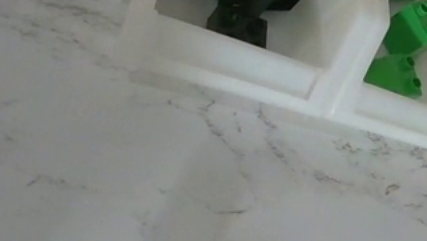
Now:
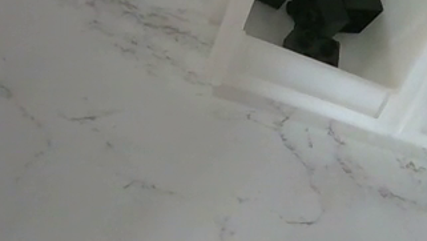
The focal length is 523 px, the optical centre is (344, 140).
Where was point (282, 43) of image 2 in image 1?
[205, 22]
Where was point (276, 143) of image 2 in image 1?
[201, 129]
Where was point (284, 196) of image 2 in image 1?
[211, 185]
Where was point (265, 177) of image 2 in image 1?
[189, 166]
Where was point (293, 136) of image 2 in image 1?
[220, 121]
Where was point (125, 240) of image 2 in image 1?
out of view
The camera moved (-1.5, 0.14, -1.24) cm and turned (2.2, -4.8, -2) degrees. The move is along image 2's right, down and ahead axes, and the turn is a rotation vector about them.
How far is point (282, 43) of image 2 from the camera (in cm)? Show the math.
Match in image 1: (205, 22)
Lens distortion: small
Corrected for the turn = (205, 22) rotated by (-2.2, 4.8, 2) degrees = (256, 41)
Disparity in x = 256 - 282 = -26 px
Pixels from centre = 256 - 344 = -88 px
Depth = (focal length × move right - pixels from centre × move ahead) / disparity = (523 × (-1.5) - (-88) × (-1.24)) / (-26) = (-784.5 - 109.12) / (-26) = -893.62 / (-26) = 34.4 cm
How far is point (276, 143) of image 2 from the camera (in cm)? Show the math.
Match in image 1: (201, 129)
Lens distortion: small
Corrected for the turn = (201, 129) rotated by (-2.2, 4.8, 2) degrees = (247, 145)
Disparity in x = 247 - 276 = -29 px
Pixels from centre = 247 - 344 = -97 px
Depth = (focal length × move right - pixels from centre × move ahead) / disparity = (523 × (-1.5) - (-97) × (-1.24)) / (-29) = (-784.5 - 120.28) / (-29) = -904.78 / (-29) = 31.2 cm
